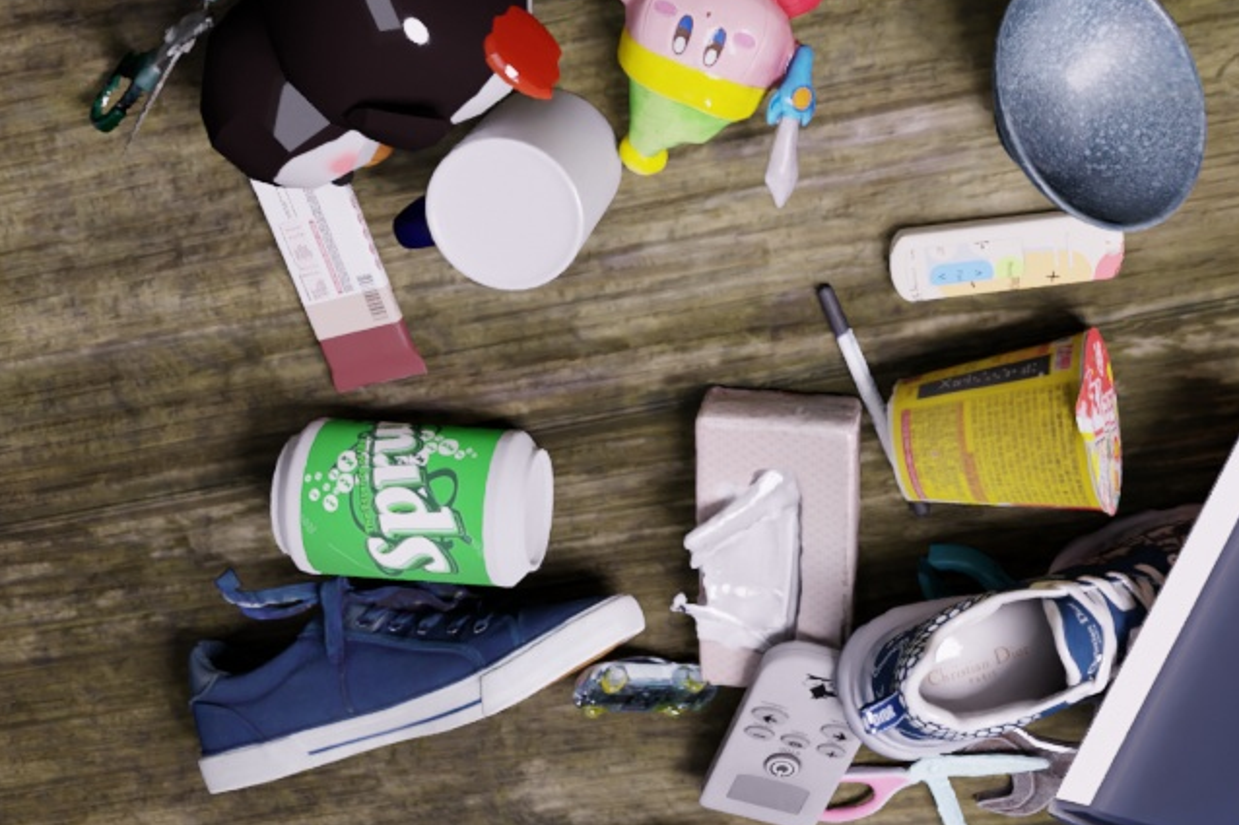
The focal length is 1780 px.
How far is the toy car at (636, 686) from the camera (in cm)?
106.7
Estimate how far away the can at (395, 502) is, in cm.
100.3
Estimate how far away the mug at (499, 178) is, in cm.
91.8
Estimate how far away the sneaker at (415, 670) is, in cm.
104.6
